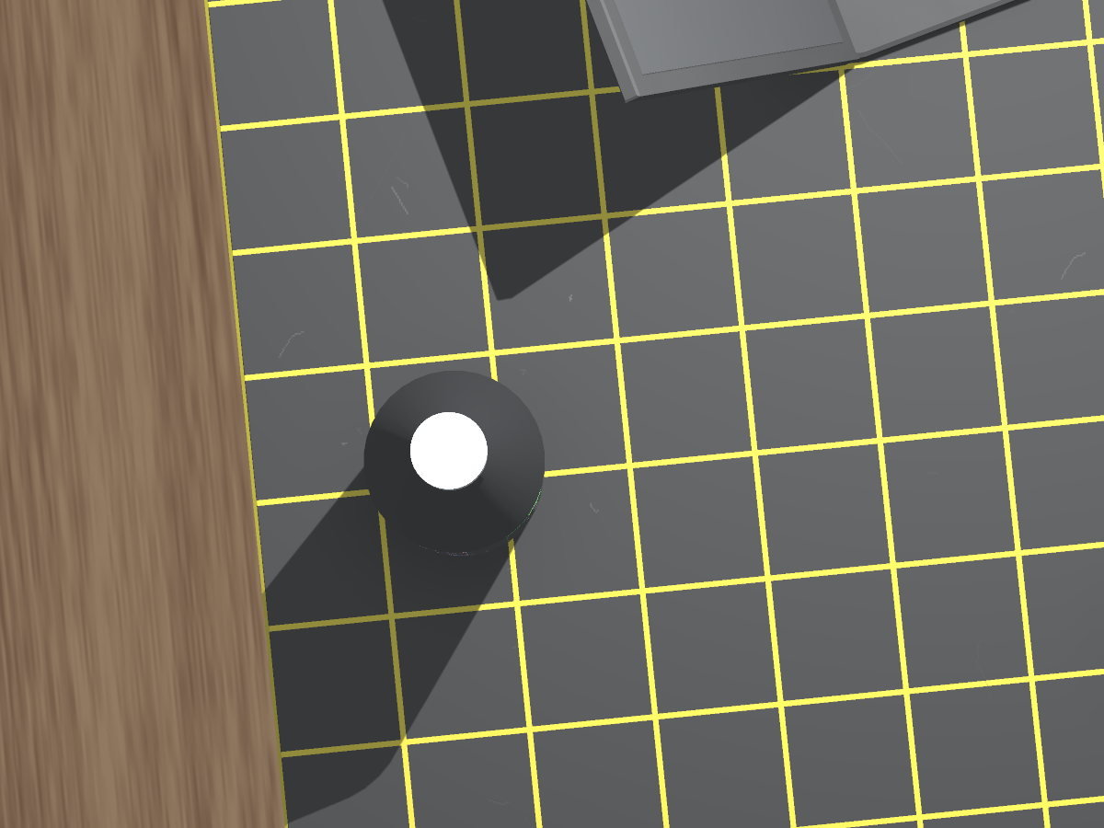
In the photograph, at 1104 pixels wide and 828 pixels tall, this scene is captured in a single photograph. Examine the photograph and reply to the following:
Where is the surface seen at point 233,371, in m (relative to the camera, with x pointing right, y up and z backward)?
(-0.217, 0.029, -2.684)

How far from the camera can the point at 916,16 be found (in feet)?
6.028

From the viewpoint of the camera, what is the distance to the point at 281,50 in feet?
6.059

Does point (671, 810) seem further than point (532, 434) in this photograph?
Yes

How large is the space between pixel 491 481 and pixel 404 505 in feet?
0.140

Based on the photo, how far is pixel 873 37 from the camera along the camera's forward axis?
72.31 inches

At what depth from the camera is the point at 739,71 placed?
1734 mm

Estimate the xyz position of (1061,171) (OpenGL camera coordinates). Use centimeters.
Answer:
(23.8, 11.3, -184.6)

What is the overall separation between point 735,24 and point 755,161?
11.5 centimetres

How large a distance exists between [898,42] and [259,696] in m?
0.980

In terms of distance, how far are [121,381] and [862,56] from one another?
963 millimetres

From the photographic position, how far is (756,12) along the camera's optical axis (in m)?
1.766

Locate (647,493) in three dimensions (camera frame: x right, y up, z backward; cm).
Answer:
(4.4, -3.7, -183.8)

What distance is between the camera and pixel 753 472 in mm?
1839

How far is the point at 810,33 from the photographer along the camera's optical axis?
1.803m

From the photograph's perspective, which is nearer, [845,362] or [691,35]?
[691,35]

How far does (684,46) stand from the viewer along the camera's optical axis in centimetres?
169.9

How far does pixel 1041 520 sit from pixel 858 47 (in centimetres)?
23.6

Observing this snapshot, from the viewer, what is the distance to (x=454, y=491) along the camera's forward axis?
1575 mm

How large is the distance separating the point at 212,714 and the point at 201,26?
46.8 centimetres
